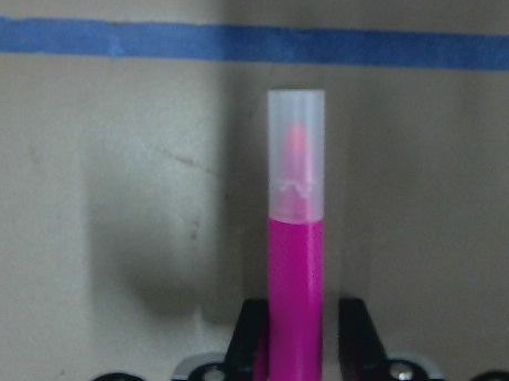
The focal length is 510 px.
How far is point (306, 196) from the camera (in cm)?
14.0
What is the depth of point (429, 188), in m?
0.150
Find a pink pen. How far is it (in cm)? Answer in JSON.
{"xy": [296, 110], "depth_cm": 14.1}
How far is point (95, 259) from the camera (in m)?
0.150
